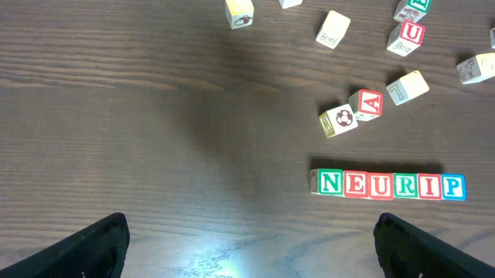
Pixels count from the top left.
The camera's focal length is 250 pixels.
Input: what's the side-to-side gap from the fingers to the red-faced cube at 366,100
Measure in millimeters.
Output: Right by 143 mm.
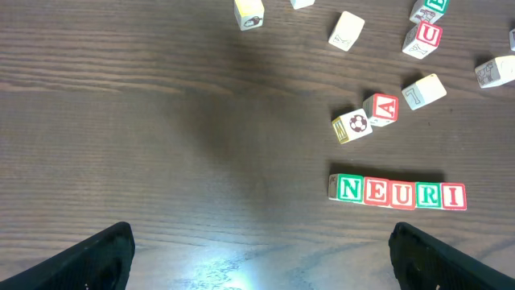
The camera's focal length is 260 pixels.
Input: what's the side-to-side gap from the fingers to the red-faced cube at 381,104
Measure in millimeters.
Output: Right by 144 mm.
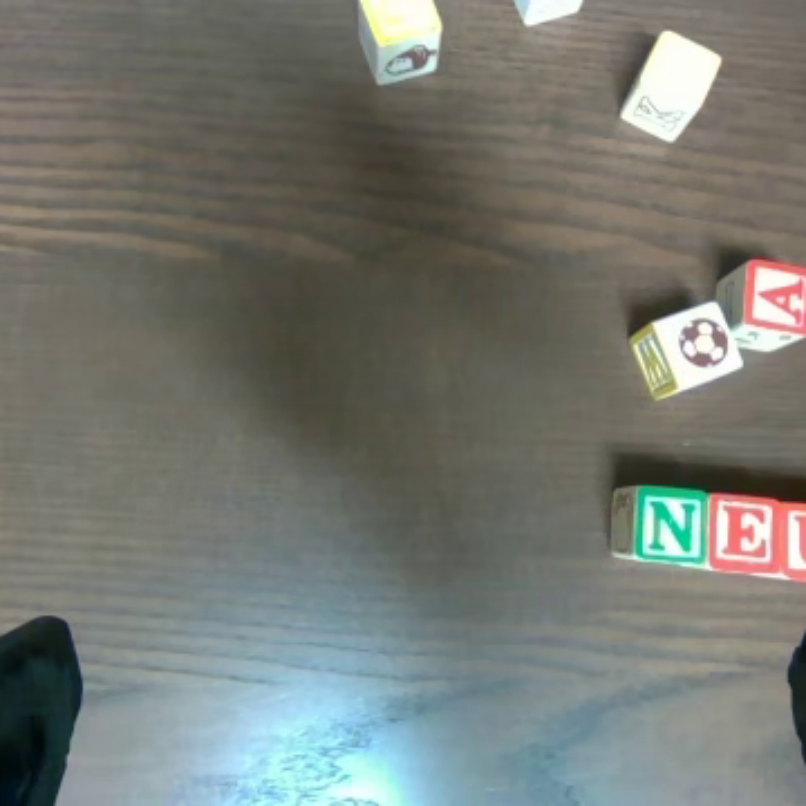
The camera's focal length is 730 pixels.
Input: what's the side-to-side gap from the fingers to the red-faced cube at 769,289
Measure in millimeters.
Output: Right by 143 mm.
